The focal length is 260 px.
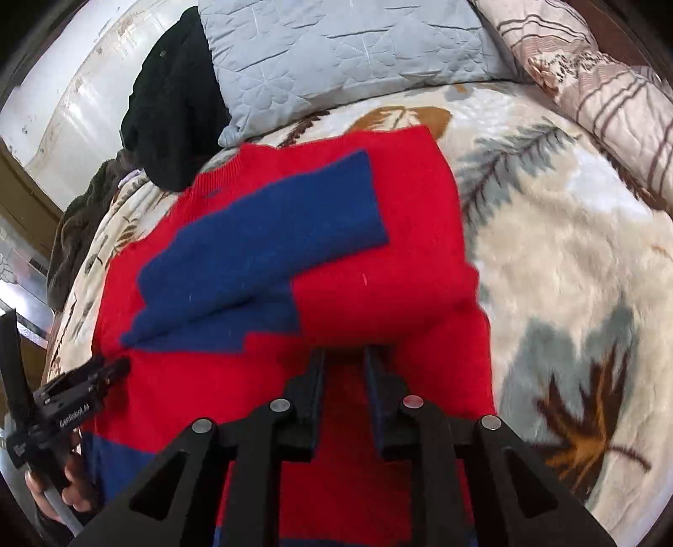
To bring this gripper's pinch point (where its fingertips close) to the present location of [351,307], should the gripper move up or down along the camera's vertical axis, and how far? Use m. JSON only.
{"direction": "up", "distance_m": 0.028}

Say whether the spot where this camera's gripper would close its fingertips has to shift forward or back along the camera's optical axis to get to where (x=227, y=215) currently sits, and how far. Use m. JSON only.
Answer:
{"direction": "forward", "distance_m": 0.048}

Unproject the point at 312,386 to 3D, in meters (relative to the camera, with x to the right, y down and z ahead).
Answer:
(-0.010, 0.035, 0.086)

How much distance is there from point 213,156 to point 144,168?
155 mm

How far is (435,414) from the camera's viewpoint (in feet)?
0.222

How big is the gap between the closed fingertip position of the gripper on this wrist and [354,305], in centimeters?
3.2

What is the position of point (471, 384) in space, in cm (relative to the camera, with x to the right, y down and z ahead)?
(5.1, 3.8, 8.7)

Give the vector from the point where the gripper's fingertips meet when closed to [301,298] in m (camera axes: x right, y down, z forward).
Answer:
(-0.021, -0.031, 0.001)

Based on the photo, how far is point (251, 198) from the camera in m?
0.177

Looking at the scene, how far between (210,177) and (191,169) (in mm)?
110

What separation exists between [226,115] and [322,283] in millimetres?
399

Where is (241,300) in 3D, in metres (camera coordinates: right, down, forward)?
(-0.058, 0.007, 0.144)

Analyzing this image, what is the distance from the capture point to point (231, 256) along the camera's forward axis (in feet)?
0.504

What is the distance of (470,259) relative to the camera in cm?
13.1

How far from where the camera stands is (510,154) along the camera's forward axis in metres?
0.149

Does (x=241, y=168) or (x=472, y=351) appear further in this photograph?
(x=241, y=168)

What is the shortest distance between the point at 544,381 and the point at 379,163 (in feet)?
0.525

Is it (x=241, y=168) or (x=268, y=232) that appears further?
(x=241, y=168)

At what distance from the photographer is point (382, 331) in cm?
11.1

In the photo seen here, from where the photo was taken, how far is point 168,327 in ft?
0.503

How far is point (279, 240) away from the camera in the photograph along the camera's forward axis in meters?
0.146

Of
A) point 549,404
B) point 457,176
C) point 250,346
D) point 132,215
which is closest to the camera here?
point 549,404

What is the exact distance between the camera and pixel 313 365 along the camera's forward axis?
98mm

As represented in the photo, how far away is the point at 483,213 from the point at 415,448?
141mm

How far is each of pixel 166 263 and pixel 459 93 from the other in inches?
14.52

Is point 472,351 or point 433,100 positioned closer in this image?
point 472,351

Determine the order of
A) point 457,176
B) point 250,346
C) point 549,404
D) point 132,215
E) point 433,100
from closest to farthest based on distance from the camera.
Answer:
point 549,404 → point 250,346 → point 457,176 → point 433,100 → point 132,215
